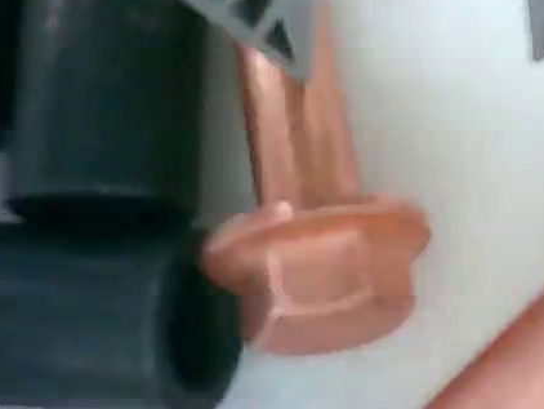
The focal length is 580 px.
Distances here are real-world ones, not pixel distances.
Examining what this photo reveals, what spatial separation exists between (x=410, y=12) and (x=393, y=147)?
0.031 m

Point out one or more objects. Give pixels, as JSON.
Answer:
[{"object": "black sleeves", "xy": [107, 94]}, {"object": "copper bolt", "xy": [313, 262]}]

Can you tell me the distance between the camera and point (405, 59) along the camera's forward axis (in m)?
0.128

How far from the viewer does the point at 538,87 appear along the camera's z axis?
0.424 feet

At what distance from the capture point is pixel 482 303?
148mm

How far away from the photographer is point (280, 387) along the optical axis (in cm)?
15.0

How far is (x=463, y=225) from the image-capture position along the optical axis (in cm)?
14.0

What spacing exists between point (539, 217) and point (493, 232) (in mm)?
12

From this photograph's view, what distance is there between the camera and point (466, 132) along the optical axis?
13.1 cm

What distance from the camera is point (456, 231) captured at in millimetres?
141

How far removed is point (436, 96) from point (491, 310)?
58 mm

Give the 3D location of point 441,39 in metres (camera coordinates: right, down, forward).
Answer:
(0.038, -0.037, 0.127)

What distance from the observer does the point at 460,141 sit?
13.2 centimetres

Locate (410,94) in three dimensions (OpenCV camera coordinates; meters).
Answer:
(0.031, -0.025, 0.129)
